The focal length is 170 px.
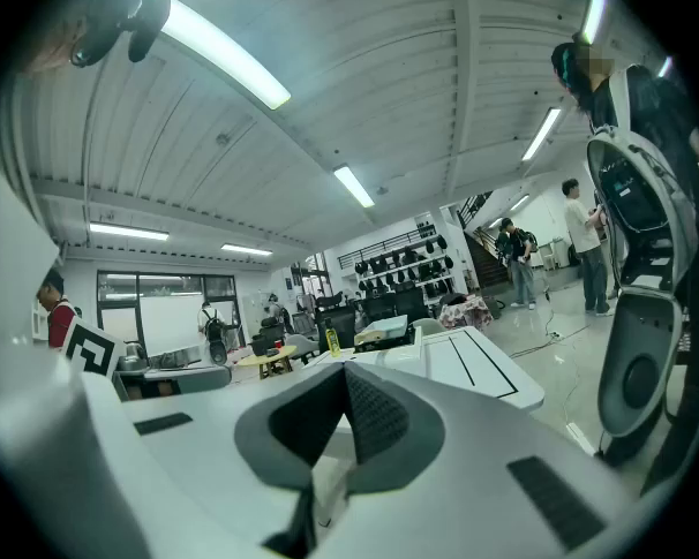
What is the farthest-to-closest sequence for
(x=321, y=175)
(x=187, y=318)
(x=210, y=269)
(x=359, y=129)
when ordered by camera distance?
(x=210, y=269)
(x=187, y=318)
(x=321, y=175)
(x=359, y=129)

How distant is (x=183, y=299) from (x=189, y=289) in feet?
0.864

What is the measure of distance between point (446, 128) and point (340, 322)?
2.767 m

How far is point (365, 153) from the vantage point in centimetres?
201.0

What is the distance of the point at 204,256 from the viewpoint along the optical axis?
3336mm

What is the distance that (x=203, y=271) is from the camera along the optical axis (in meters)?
3.463

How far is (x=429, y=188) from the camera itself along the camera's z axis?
3214mm

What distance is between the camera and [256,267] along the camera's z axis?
4.244 meters

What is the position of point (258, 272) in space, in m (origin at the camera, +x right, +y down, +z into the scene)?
(-2.426, -0.186, 4.360)

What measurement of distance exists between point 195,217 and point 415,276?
381.7 centimetres

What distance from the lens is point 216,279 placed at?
3708 mm

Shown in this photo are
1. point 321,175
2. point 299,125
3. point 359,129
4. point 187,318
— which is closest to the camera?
point 299,125

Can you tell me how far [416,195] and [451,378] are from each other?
12.665 feet

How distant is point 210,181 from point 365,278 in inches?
118.40

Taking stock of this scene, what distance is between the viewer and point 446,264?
2.930m

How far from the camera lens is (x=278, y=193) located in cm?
231.1

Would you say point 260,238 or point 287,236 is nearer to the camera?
point 260,238

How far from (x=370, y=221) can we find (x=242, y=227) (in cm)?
259.5

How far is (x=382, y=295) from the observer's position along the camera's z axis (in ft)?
8.048

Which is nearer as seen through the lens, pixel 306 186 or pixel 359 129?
pixel 359 129

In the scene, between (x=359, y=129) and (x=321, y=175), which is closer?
(x=359, y=129)

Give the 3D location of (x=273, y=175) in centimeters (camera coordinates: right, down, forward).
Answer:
(-96.9, -134.5, 195.4)

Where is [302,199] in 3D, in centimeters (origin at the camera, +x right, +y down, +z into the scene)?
(-75.8, -130.3, 265.3)
